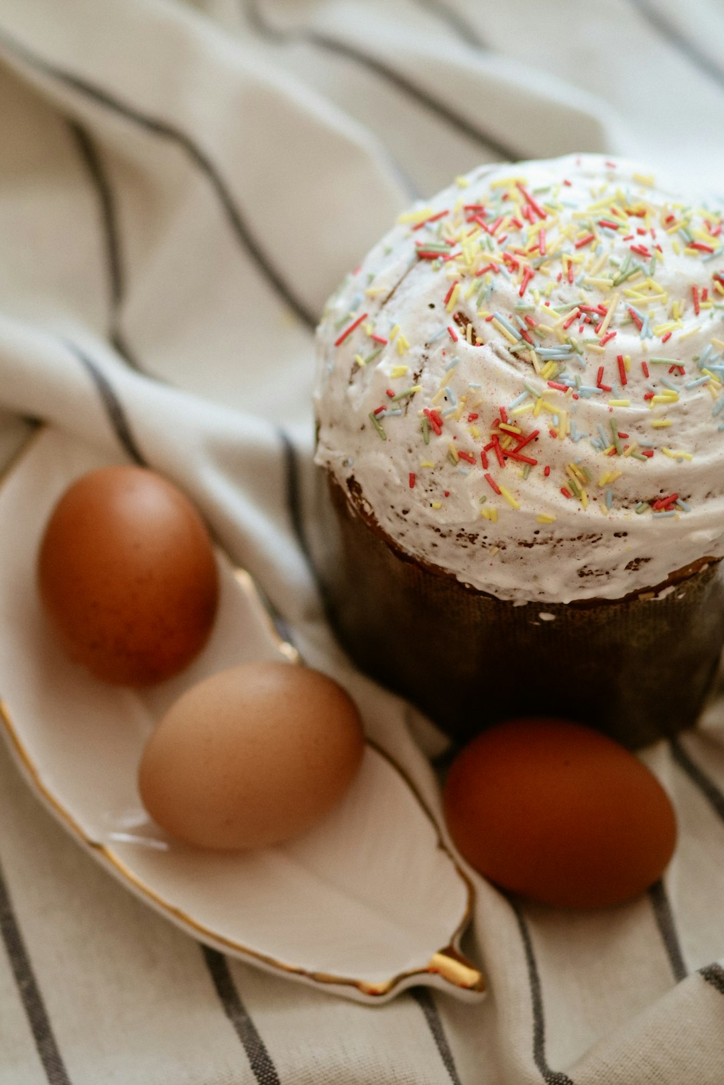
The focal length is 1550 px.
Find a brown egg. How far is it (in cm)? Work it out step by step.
Pixel: (559, 813)
Opposite edges: (448, 773), (670, 856)
Apparent size = sqrt((670 - 448)^2 + (856 - 773)^2) = 237 px
Physical size ≈ 5.6 cm
Distance = focal length * physical size / apparent size = 1550 * 5.6 / 237 = 36.6 cm
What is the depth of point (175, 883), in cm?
37.6
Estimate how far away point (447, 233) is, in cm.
36.5
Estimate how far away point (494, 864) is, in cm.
37.0
